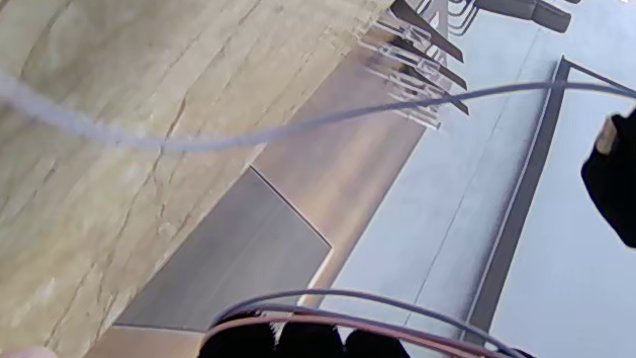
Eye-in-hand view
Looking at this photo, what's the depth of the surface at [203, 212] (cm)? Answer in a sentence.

The surface at [203, 212] has a depth from the camera of 53.4 centimeters.

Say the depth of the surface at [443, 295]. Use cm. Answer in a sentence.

The depth of the surface at [443, 295] is 59.2 centimeters.

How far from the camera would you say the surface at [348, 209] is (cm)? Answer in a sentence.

The surface at [348, 209] is at a depth of 63.7 centimeters.

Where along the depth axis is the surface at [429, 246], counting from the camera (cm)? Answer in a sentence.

The distance between the lens and the surface at [429, 246] is 63.0 centimeters.

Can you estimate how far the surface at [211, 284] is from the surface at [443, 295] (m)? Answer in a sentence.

The surface at [443, 295] and the surface at [211, 284] sit about 0.241 meters from each other.

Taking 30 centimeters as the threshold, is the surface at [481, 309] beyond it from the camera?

yes

